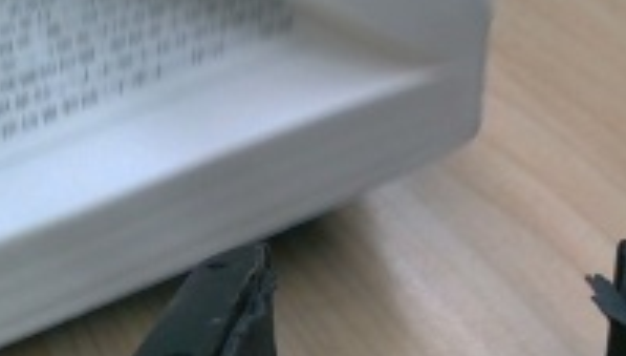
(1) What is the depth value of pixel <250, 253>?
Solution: About 9.5 cm.
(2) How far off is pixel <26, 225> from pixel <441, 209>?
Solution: About 9.0 cm.
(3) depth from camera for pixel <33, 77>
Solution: About 13.6 cm.
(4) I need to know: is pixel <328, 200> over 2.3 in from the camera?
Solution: Yes.
